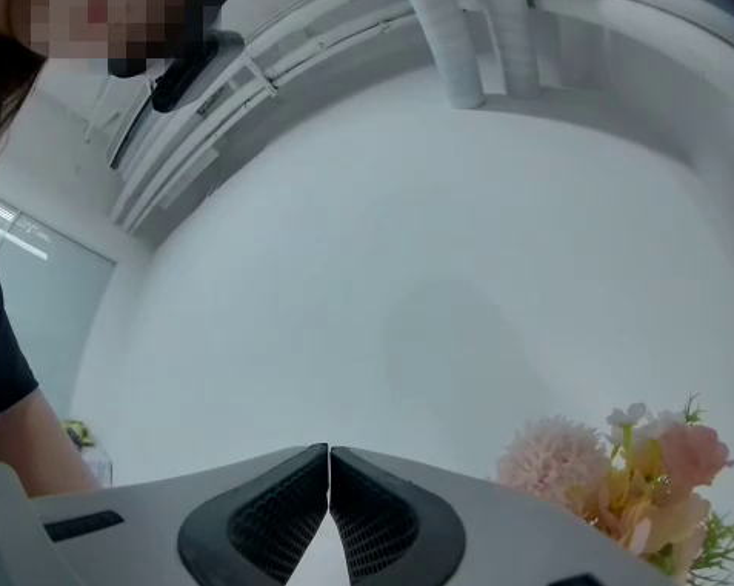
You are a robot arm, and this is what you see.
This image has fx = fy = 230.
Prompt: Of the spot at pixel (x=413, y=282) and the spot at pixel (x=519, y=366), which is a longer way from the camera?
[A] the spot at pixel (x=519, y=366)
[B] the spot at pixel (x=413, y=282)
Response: [B]

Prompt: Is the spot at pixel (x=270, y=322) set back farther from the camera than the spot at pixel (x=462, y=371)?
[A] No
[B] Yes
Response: [B]

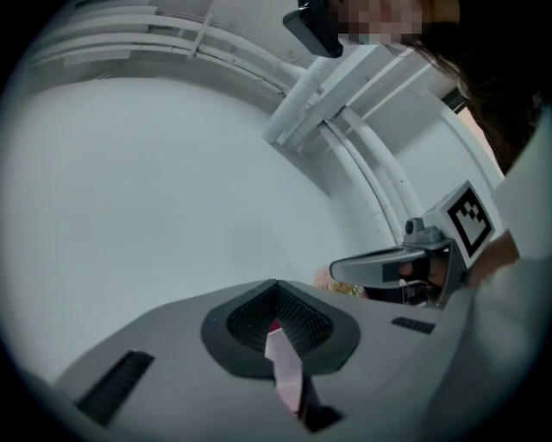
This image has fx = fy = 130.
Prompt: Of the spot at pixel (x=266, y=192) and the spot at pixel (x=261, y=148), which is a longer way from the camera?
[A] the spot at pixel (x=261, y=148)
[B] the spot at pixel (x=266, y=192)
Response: [A]

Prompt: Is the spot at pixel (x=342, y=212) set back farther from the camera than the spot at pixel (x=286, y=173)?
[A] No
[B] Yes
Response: [B]

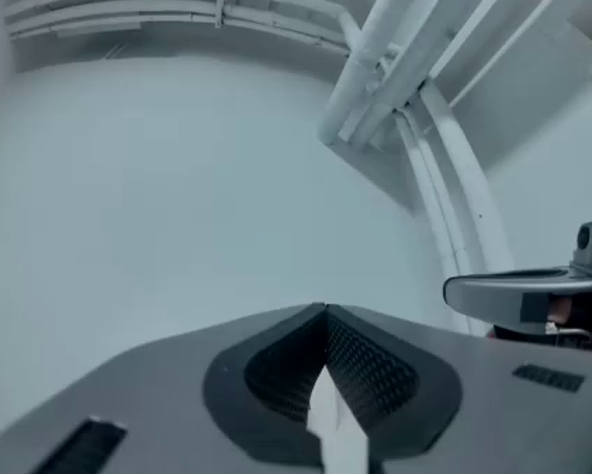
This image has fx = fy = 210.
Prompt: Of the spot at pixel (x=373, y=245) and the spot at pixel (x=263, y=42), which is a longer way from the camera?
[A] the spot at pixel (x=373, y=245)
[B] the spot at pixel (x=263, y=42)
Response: [B]

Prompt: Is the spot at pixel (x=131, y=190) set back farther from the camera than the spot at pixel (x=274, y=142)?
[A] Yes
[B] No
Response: [B]

